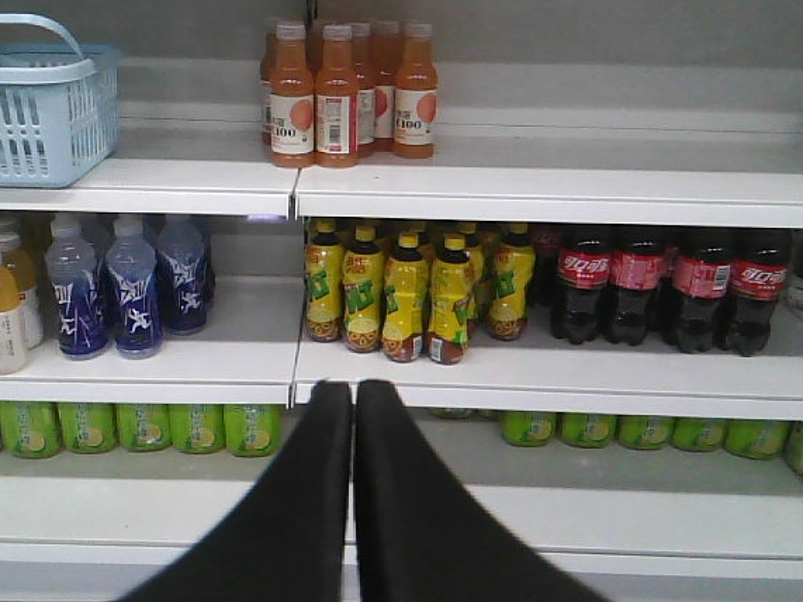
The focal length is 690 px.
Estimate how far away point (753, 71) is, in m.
1.18
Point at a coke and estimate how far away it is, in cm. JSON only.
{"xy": [582, 269], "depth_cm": 110.1}
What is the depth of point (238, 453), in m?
1.27
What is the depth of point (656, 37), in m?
1.16
